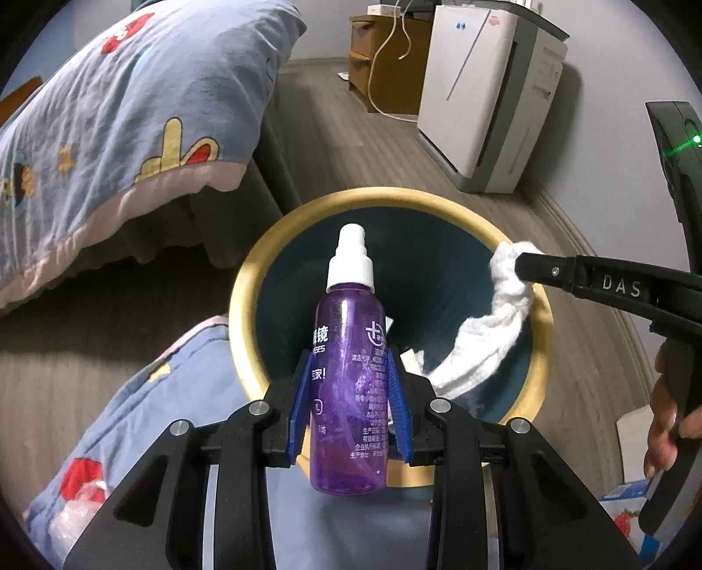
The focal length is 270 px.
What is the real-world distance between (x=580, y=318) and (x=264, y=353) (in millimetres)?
707

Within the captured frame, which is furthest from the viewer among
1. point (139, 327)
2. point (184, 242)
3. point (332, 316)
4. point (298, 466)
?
point (139, 327)

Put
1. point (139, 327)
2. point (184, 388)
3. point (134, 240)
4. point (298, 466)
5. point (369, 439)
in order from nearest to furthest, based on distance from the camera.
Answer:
1. point (369, 439)
2. point (298, 466)
3. point (184, 388)
4. point (134, 240)
5. point (139, 327)

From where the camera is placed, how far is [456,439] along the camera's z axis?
0.197ft

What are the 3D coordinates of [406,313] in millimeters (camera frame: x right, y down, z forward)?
(78, 34, 377)

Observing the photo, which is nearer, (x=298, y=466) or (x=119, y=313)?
(x=298, y=466)

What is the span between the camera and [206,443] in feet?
0.205

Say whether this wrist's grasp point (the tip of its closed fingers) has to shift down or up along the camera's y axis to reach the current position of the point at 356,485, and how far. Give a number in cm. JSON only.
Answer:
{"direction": "down", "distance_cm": 3.8}

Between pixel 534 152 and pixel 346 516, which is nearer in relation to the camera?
pixel 346 516

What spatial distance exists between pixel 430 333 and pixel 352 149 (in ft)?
2.307

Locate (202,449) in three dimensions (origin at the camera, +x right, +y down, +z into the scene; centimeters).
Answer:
(-4.4, 4.7, 6.1)

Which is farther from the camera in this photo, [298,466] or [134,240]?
[134,240]

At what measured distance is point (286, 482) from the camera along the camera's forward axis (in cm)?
13.8

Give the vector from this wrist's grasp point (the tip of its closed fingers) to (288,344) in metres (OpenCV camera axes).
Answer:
(-0.062, 0.020, 0.131)

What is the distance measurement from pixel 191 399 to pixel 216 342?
0.169 ft

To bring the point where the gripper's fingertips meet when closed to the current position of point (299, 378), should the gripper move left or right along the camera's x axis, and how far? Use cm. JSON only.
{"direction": "left", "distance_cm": 1.8}

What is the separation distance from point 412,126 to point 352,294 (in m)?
1.141

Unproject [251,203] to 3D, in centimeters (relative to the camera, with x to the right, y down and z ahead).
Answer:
(-13.0, -11.3, 32.4)

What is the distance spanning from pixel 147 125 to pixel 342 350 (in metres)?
0.208

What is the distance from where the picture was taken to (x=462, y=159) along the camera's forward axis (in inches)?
26.08

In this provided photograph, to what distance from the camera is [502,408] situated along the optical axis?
167 mm

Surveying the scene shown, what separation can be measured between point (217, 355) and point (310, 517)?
0.137 meters

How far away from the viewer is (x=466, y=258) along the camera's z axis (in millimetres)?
268

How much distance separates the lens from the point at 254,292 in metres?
0.192

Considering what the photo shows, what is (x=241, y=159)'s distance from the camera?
0.165 m

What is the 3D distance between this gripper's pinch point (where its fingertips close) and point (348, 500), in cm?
10.0

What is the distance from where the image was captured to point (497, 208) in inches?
27.22
